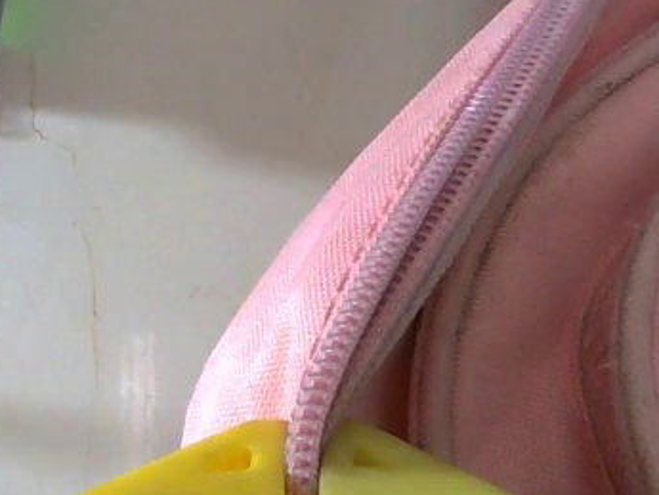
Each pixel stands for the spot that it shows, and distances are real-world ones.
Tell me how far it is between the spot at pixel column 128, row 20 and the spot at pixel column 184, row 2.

around 2.5cm

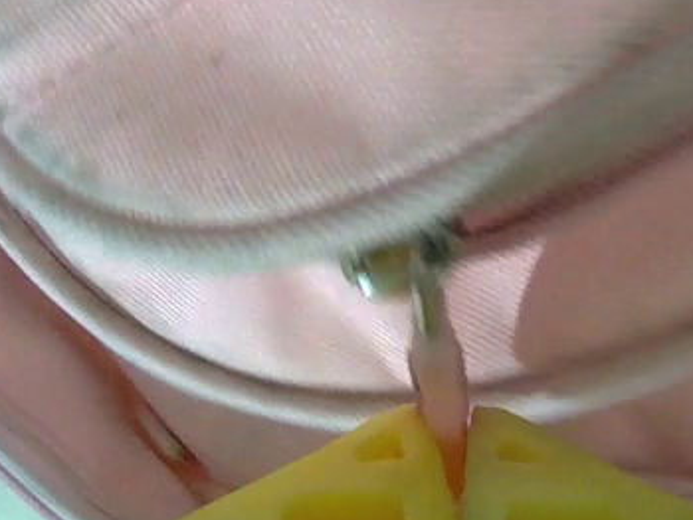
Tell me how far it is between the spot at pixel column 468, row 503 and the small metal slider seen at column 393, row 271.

around 3.8cm

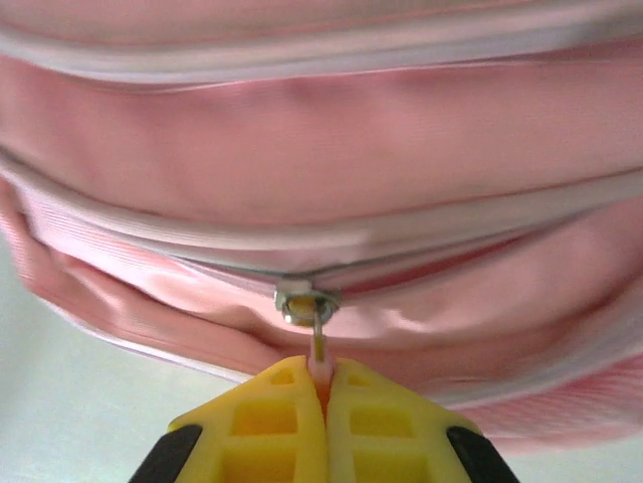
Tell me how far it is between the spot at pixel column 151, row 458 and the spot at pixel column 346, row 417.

around 3.2cm

